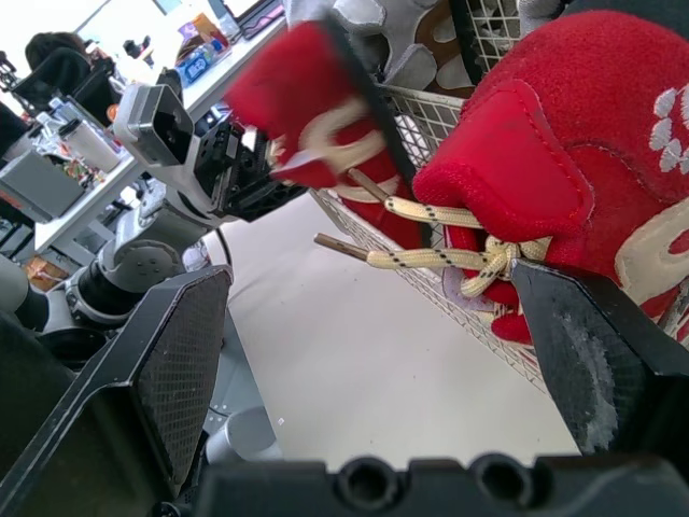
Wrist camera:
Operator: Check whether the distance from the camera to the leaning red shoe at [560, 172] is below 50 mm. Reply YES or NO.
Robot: NO
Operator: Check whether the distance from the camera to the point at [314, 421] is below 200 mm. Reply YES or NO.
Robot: NO
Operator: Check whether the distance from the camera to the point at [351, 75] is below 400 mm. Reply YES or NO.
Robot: YES
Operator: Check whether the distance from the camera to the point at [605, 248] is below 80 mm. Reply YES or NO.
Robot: NO
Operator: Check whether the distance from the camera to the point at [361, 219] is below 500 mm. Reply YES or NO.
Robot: YES
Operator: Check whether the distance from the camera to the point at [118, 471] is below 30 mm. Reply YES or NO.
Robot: NO
